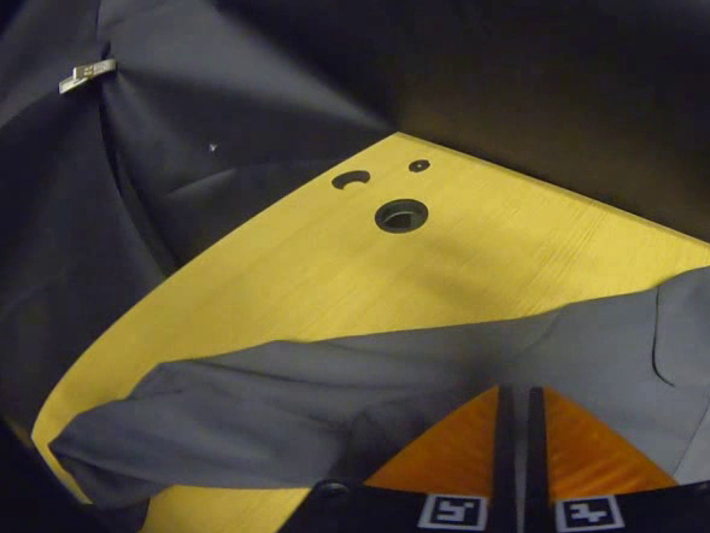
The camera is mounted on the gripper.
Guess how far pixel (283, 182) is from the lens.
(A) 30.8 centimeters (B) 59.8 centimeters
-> (B)
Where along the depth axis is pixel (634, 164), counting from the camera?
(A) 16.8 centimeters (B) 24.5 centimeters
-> (B)
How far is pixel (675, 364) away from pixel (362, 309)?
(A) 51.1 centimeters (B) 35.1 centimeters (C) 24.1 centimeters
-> (C)
